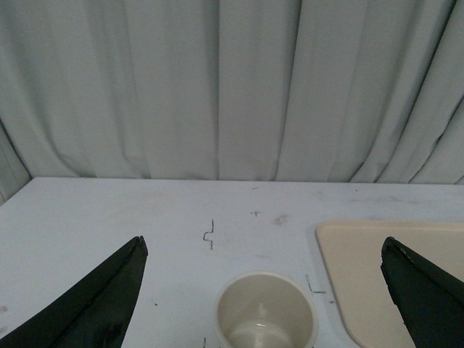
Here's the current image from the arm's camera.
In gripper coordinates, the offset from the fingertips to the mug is 3.3 cm right, 23.7 cm down and 13.3 cm forward.
